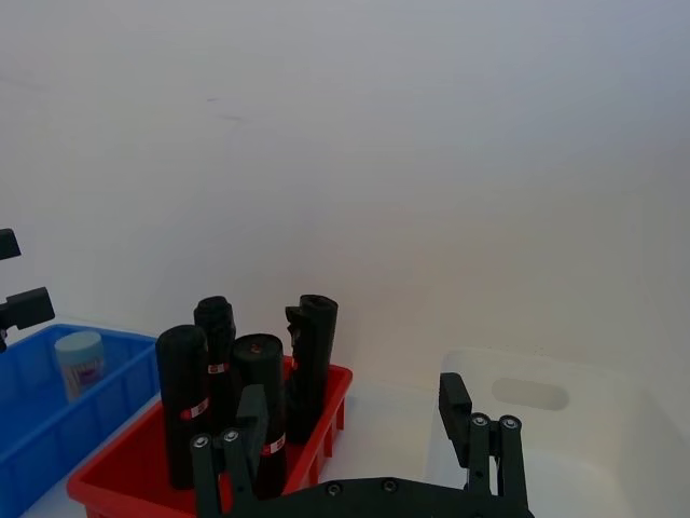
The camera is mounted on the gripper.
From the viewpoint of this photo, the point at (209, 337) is 44.2 centimeters away.
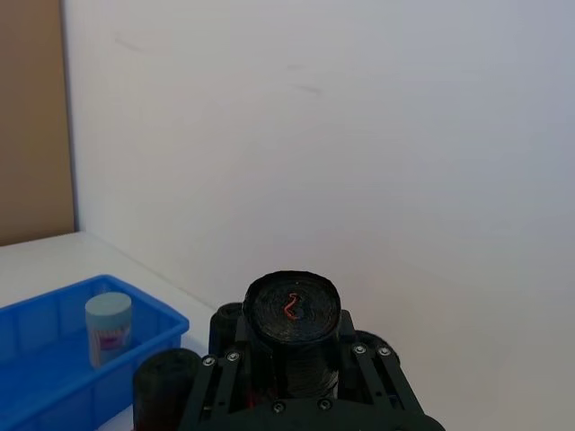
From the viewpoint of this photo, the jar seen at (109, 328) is 39.5 centimeters away.
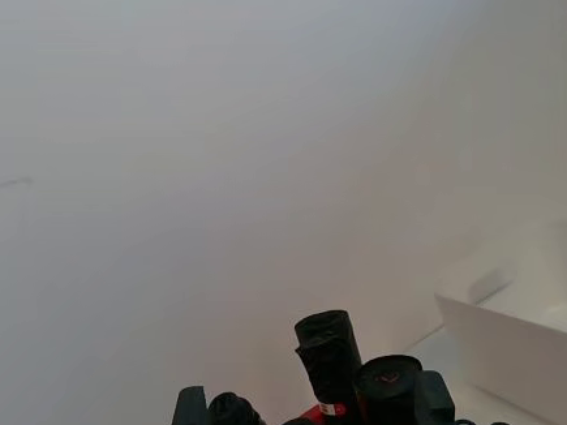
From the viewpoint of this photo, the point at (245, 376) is 53.9 centimeters away.
